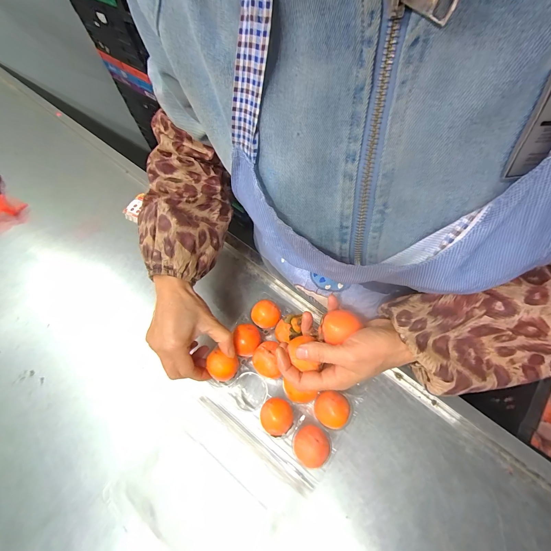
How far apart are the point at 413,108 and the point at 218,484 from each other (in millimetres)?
404

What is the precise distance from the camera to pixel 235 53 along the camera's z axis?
0.536 feet

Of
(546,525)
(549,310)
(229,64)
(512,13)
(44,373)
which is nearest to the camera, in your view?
(512,13)

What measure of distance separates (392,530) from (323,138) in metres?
0.387

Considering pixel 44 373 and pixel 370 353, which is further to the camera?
pixel 44 373

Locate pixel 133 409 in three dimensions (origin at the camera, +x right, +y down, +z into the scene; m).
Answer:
(-0.188, 0.177, 0.352)

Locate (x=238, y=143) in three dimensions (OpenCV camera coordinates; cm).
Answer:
(-2.7, -9.8, 19.7)

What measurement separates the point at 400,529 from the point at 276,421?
17.0 centimetres

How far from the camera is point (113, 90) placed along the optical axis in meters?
1.319

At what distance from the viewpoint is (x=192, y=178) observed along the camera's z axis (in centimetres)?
34.7

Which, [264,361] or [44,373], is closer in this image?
[264,361]

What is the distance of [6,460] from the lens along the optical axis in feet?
1.083

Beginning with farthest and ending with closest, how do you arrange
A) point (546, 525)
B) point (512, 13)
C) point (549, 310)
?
point (546, 525) > point (549, 310) > point (512, 13)

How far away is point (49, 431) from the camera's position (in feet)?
1.155

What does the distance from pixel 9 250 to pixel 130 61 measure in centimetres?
104.0

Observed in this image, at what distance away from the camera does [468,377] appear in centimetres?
21.6

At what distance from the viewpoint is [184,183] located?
334 millimetres

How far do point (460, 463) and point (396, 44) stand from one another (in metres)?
0.402

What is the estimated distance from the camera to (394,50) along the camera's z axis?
0.125 metres

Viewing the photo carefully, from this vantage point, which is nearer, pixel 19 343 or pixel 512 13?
pixel 512 13

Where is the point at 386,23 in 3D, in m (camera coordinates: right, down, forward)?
(0.051, -0.116, 0.122)

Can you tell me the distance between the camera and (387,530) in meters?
0.284

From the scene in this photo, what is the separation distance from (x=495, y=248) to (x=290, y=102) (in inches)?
5.91
